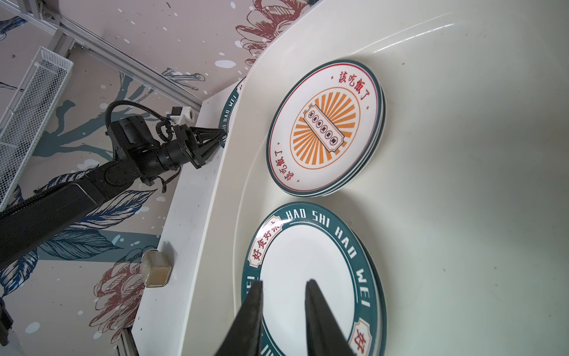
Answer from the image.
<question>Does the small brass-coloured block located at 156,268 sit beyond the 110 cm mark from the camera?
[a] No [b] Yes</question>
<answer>a</answer>
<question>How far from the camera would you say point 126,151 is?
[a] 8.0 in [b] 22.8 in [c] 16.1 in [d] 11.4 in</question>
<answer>c</answer>
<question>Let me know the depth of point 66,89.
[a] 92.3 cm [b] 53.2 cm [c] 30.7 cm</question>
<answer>b</answer>
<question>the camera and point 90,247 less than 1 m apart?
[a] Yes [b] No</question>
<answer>a</answer>
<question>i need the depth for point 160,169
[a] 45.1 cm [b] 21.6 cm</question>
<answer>a</answer>
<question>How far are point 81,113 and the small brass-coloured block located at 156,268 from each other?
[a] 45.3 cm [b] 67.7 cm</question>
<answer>a</answer>
